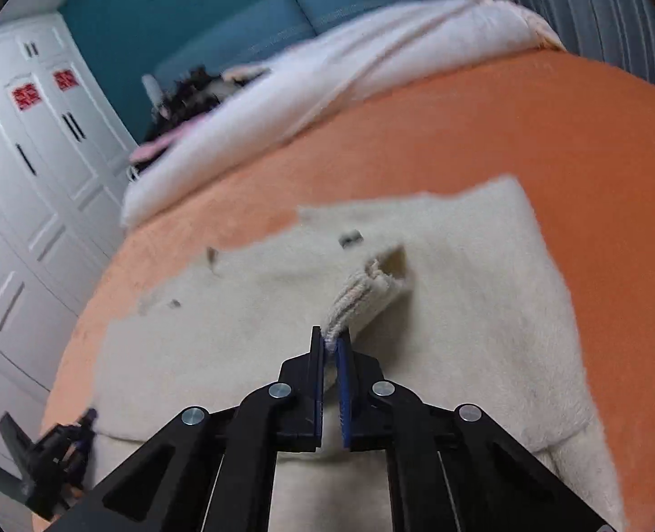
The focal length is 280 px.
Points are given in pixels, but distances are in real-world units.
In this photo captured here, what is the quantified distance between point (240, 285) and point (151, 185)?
623mm

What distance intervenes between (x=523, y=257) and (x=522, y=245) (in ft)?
0.033

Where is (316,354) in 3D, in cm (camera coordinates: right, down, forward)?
(-0.4, 3.3, 10.2)

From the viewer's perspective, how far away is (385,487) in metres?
0.098

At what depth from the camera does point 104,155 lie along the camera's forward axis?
1214 mm

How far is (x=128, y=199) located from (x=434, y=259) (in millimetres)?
901

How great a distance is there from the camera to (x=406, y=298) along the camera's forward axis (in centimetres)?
16.2

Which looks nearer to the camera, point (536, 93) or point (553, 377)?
point (553, 377)

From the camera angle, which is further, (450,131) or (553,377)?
(450,131)

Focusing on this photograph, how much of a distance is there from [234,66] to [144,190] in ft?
3.114

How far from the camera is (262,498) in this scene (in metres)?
0.042

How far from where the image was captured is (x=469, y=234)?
165 mm

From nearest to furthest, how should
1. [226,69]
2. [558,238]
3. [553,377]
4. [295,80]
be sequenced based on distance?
[553,377] < [558,238] < [295,80] < [226,69]

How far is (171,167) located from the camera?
622 mm

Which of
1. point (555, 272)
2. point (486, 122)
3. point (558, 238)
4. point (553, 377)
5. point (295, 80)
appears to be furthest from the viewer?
point (295, 80)

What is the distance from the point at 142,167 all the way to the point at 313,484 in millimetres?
920

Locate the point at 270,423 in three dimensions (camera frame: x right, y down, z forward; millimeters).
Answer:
(-15, 42, 66)

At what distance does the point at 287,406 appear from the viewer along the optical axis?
0.075m

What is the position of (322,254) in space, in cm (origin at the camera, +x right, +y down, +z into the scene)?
(-0.4, -1.0, 23.3)

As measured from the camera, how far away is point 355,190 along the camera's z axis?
1.018 feet

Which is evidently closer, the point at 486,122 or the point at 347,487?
the point at 347,487

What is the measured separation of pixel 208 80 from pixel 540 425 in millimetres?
1237

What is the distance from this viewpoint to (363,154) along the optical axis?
0.369m
